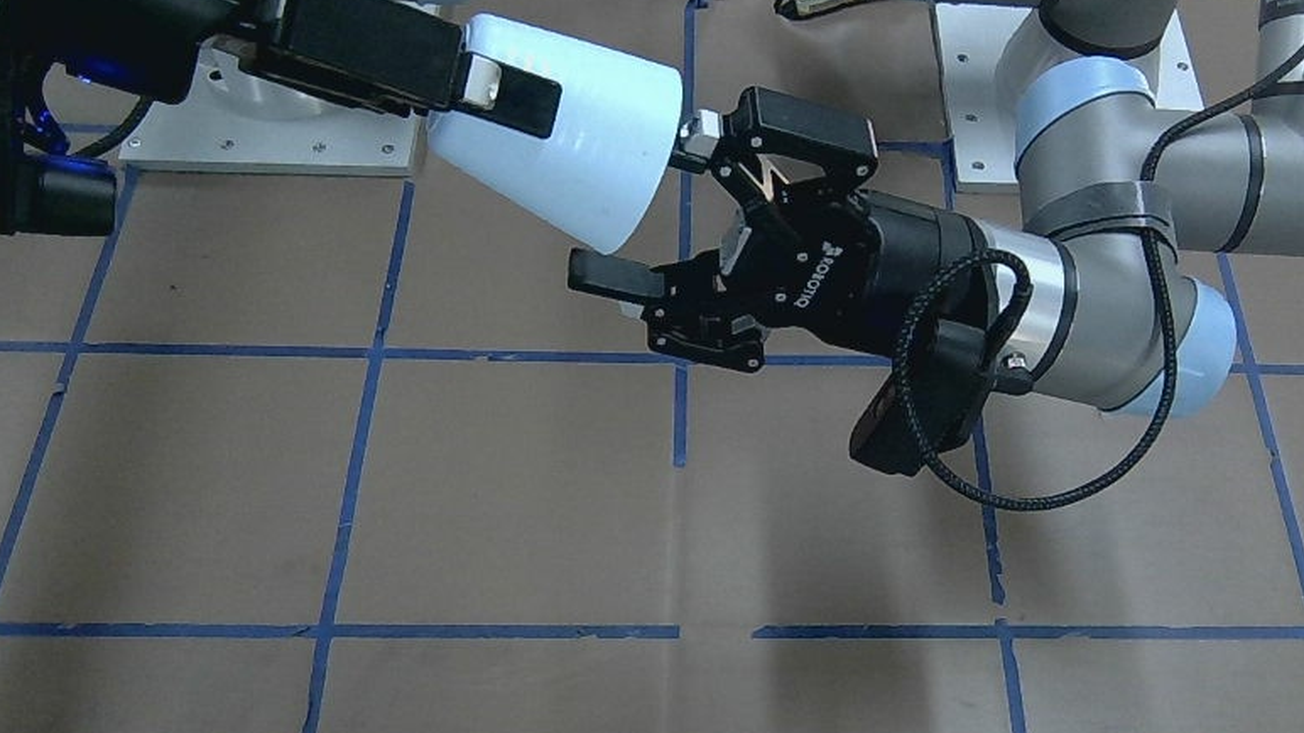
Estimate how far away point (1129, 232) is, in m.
0.586
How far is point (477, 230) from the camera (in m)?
1.029
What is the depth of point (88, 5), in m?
0.378
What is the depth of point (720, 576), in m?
0.872
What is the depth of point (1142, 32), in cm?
101.0
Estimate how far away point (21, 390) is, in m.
0.927
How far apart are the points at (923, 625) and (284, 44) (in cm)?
61.3
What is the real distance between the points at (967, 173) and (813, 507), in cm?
37.7
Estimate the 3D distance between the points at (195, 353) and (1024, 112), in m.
0.681
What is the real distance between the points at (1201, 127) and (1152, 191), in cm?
4.9
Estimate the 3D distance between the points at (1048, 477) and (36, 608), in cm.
75.5
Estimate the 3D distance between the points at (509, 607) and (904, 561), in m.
0.295
